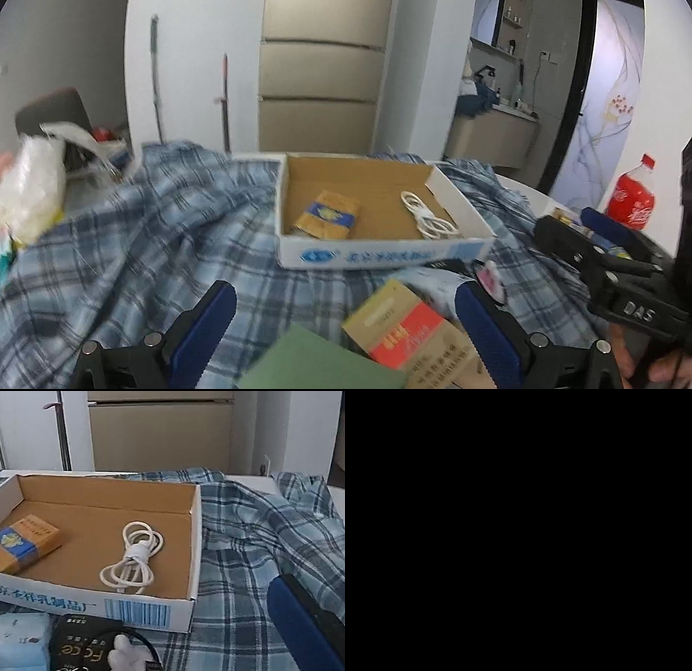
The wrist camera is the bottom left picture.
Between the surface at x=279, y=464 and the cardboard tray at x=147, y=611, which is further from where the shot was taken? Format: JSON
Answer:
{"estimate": "surface at x=279, y=464"}
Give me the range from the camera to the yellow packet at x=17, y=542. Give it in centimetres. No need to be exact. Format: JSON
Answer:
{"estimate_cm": 30}
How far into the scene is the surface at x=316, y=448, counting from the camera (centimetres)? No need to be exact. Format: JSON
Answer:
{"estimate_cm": 124}
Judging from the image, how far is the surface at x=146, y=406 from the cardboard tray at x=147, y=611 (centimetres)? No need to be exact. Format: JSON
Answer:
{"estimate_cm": 97}
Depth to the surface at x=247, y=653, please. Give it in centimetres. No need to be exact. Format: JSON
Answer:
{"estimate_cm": 23}
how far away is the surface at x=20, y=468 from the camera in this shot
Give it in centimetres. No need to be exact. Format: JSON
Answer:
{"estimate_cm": 172}
